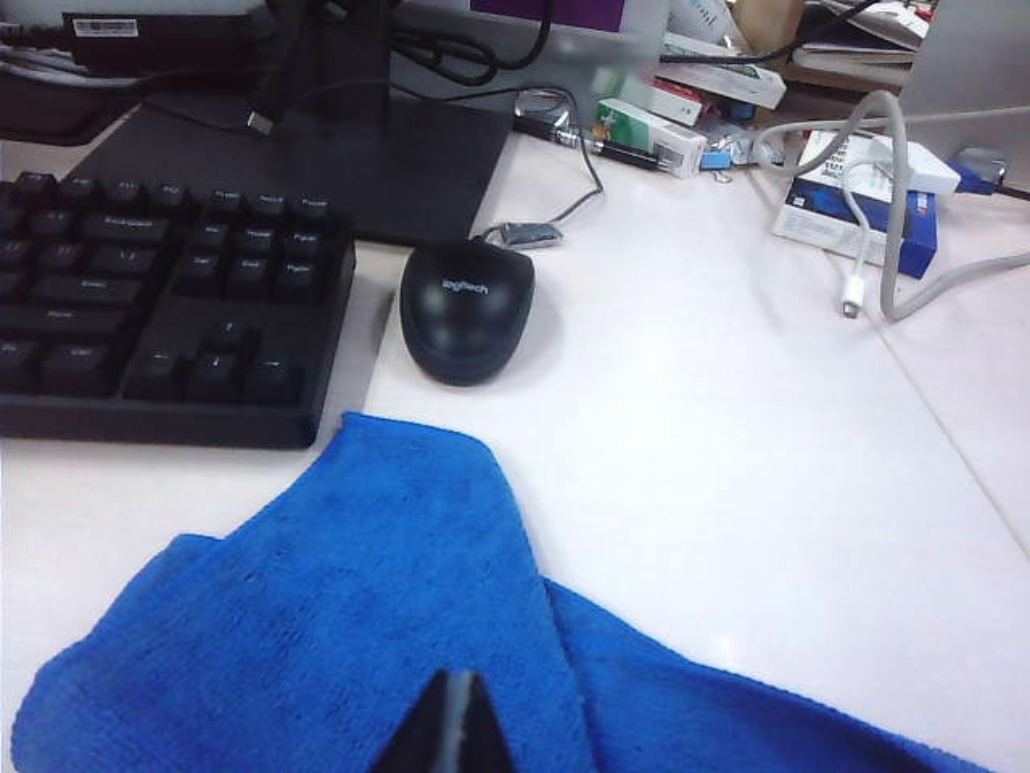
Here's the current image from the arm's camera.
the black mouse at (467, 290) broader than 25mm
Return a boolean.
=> true
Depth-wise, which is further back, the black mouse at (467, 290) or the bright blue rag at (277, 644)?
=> My answer is the black mouse.
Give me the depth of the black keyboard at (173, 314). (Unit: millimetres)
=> The depth is 288mm.
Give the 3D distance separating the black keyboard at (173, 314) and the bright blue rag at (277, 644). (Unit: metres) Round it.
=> Estimated: 0.15m.
